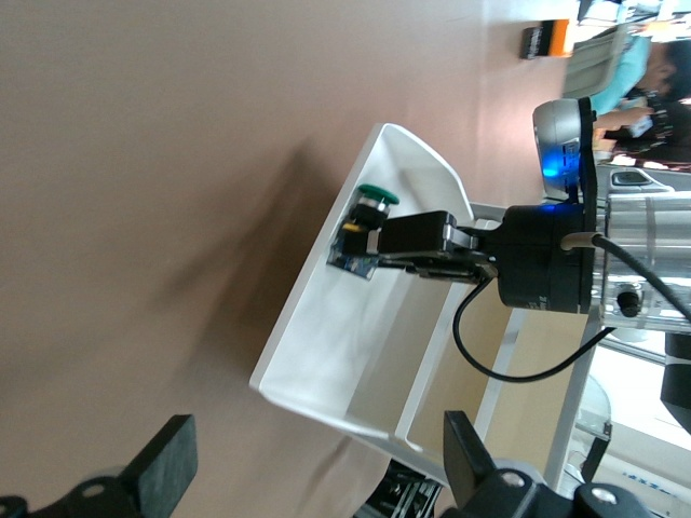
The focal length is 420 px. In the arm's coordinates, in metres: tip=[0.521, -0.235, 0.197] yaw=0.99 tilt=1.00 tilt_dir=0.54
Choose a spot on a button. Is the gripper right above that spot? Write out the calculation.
Button: pixel (373, 200)
Where the gripper would land: (78, 281)
Gap right in the picture: about 0.195 m
Gap up in the picture: about 0.020 m
Picture right, in the arm's axes = (cos(yaw), sin(yaw)) = (cos(0.99), sin(0.99)) = (0.549, 0.836)
Picture up, in the arm's axes = (-sin(yaw), cos(yaw)) = (-0.836, 0.549)
Move = gap right * picture right + gap up * picture up = 0.195 * (0.549, 0.836) + 0.020 * (-0.836, 0.549) = (0.090, 0.174) m
Goal = tip + move = (0.521, -0.235) + (0.090, 0.174) = (0.611, -0.061) m
Length of the move = sqrt(0.090^2 + 0.174^2) = 0.196 m
Lined up (within 0.02 m)? 0.196 >= 0.02, so no
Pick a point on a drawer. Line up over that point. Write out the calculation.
Drawer: pixel (324, 345)
Where the gripper would land: (78, 281)
Gap right in the picture: about 0.155 m
Gap up in the picture: about -0.117 m
Picture right, in the arm's axes = (cos(yaw), sin(yaw)) = (cos(0.99), sin(0.99)) = (0.549, 0.836)
Picture up, in the arm's axes = (-sin(yaw), cos(yaw)) = (-0.836, 0.549)
Move = gap right * picture right + gap up * picture up = 0.155 * (0.549, 0.836) + (-0.117) * (-0.836, 0.549) = (0.183, 0.065) m
Goal = tip + move = (0.521, -0.235) + (0.183, 0.065) = (0.704, -0.170) m
Length of the move = sqrt(0.183^2 + 0.065^2) = 0.194 m
Lined up already (within 0.02 m)? 0.194 >= 0.02, so no
